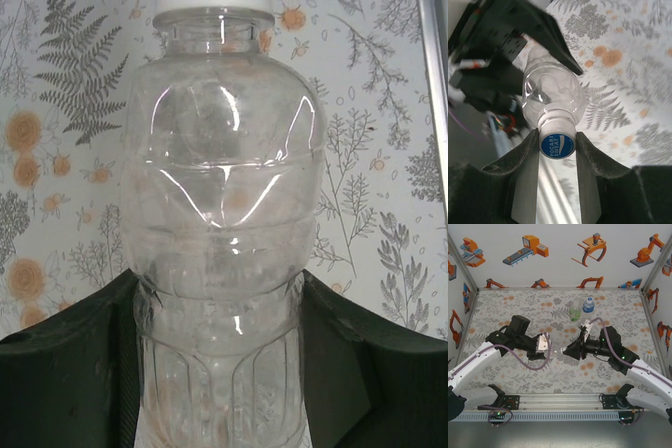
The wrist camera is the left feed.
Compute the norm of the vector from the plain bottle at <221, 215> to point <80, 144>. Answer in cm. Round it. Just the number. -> 30
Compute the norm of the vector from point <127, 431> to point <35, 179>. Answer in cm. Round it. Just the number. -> 31
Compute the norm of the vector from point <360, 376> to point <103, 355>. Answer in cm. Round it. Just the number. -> 6
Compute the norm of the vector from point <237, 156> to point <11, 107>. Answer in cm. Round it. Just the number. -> 36
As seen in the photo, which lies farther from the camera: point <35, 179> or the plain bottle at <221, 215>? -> point <35, 179>
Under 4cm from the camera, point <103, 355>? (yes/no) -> No.
